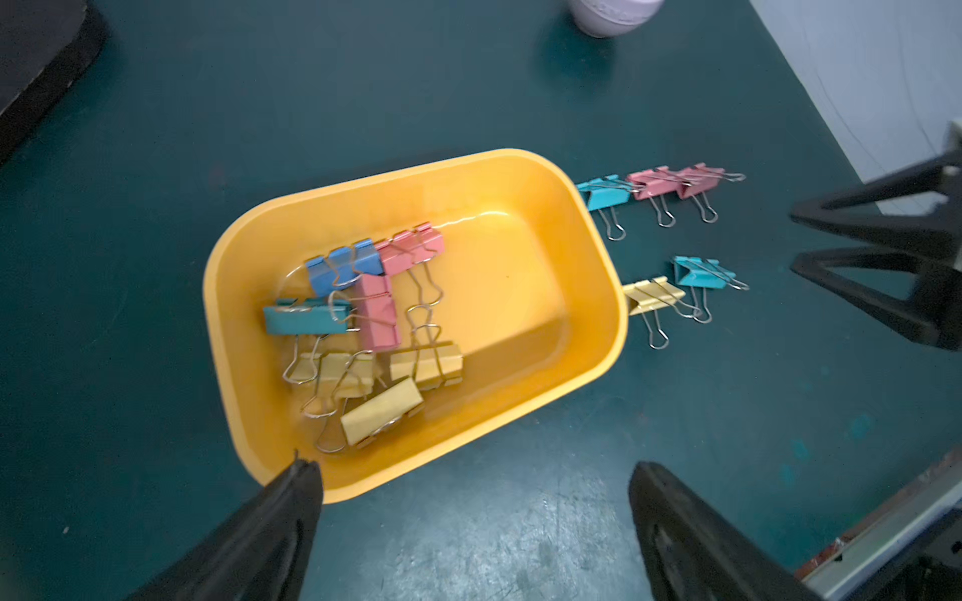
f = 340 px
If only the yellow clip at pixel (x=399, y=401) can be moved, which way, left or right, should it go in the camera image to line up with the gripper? right
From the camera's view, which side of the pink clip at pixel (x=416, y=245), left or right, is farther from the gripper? left
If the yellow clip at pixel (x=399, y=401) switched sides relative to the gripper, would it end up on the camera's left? no
